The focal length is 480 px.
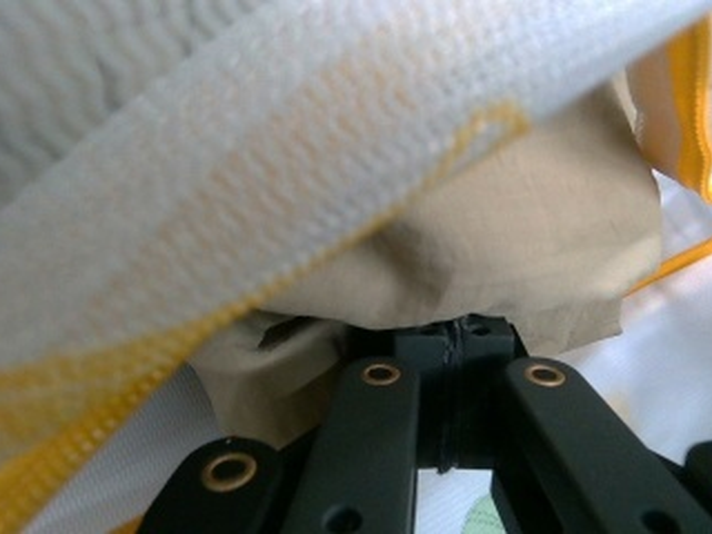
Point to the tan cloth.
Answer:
(539,223)

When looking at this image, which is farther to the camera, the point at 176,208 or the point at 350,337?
the point at 350,337

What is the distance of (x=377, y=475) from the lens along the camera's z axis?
52mm

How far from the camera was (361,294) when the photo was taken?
84 millimetres

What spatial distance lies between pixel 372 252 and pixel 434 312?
0.051ft

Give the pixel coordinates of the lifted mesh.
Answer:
[252, 134]

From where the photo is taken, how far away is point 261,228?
54 mm

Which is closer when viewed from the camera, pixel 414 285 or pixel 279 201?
pixel 279 201

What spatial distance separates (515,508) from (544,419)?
18 millimetres

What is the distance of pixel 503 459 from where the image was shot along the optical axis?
7.4 cm

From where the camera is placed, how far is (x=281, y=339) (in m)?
0.091

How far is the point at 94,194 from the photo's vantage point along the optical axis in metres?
0.050

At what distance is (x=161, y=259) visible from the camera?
0.052 metres

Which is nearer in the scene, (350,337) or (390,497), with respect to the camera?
(390,497)

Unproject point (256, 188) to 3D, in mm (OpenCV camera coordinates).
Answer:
(-10, -8, 53)

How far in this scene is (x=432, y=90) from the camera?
52 millimetres

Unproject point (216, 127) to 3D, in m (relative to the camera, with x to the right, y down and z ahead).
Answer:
(-0.014, -0.014, 0.050)
